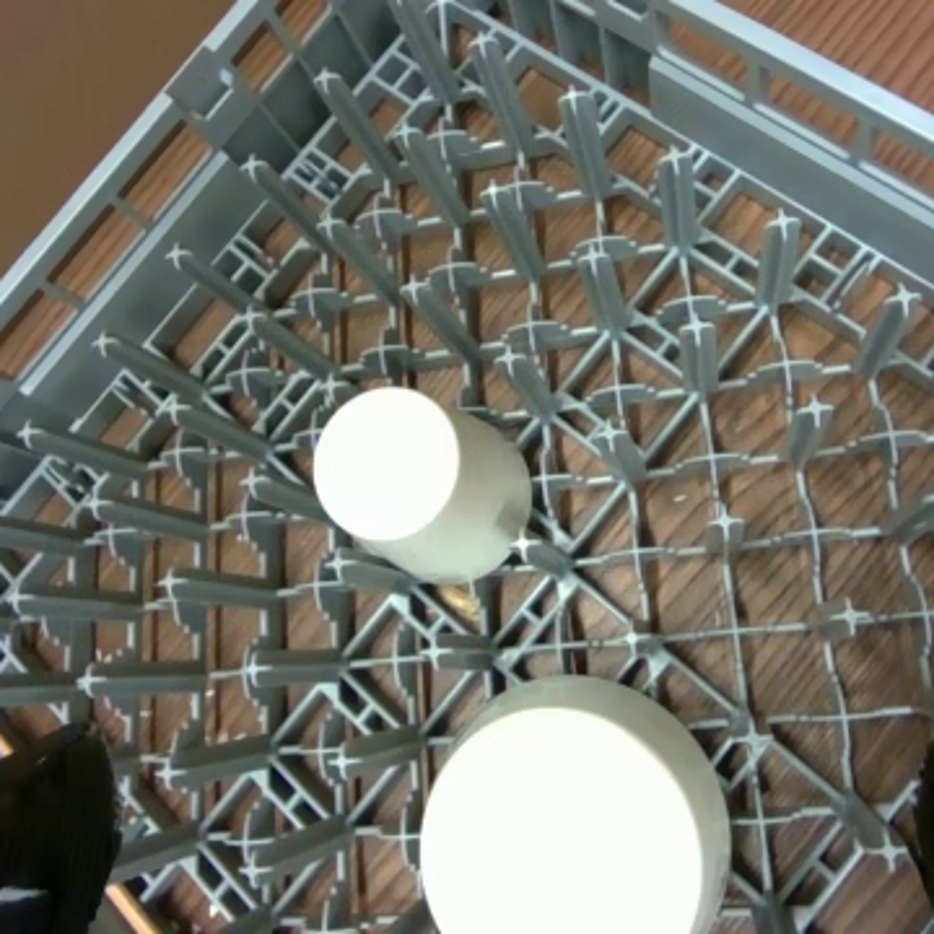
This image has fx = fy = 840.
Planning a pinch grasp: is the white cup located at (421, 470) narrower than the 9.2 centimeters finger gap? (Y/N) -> Y.
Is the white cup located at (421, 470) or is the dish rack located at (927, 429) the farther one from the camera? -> dish rack
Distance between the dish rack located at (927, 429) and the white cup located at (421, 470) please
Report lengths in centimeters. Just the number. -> 22.6
